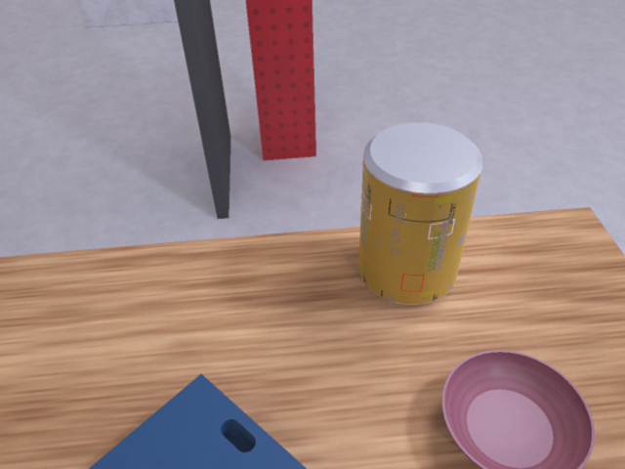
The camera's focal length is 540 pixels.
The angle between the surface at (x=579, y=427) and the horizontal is 52 deg.
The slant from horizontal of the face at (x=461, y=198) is 90 deg.
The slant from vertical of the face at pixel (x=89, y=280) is 90 deg.
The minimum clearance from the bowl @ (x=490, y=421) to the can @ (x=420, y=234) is 5.8 cm.
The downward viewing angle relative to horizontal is 43 deg.
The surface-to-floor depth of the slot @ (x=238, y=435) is 1.0 cm.
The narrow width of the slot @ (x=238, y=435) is 1.1 cm.
